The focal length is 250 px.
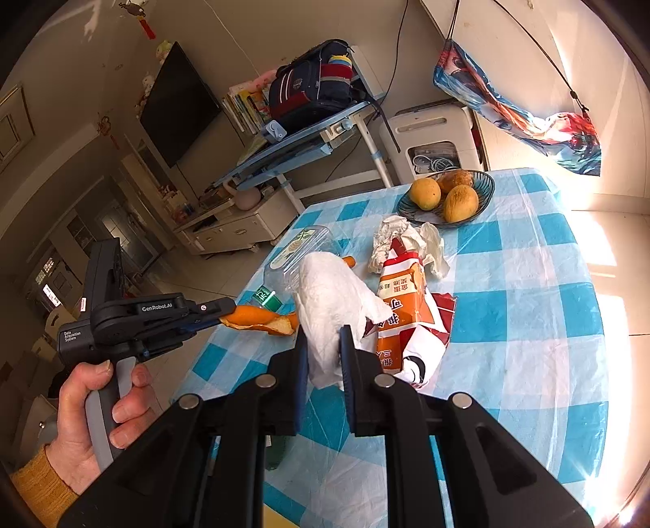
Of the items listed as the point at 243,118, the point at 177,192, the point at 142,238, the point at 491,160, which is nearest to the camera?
the point at 491,160

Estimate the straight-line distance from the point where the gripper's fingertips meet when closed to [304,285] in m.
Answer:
0.032

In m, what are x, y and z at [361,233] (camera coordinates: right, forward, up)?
(0.056, 0.377, 0.059)

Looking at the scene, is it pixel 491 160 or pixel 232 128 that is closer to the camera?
pixel 491 160

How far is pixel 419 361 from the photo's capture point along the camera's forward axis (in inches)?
5.91

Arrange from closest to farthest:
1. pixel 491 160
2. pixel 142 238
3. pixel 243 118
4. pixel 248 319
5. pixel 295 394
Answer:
pixel 295 394
pixel 248 319
pixel 491 160
pixel 243 118
pixel 142 238

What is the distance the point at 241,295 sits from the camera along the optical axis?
41.5 cm

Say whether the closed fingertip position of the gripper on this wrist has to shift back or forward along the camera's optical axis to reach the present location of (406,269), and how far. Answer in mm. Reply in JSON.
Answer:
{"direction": "forward", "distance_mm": 63}

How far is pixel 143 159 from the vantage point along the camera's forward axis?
2.382 m

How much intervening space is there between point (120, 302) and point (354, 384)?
16.3cm

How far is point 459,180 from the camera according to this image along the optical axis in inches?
11.60

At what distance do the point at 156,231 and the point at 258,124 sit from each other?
156.55 inches

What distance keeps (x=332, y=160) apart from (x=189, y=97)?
118.0cm

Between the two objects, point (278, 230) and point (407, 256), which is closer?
point (407, 256)

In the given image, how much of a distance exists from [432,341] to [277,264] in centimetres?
21.8

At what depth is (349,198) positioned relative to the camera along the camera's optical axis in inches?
19.33

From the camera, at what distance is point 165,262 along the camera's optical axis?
11.439ft

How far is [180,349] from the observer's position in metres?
1.290

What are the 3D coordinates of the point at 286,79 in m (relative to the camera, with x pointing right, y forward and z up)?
(-0.135, 0.670, 0.668)

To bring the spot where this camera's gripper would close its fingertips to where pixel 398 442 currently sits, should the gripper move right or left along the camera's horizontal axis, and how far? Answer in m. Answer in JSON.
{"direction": "right", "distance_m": 0.017}

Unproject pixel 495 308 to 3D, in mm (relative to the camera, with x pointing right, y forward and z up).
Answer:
(148, 179, -32)

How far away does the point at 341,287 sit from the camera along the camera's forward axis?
131 millimetres

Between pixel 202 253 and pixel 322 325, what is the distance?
2.522 m

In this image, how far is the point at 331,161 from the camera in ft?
4.208

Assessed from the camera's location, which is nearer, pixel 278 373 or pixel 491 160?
pixel 278 373

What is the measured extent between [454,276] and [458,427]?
20.5 cm

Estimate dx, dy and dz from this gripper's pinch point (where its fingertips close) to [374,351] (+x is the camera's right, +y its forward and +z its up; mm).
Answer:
(40, 69, -29)
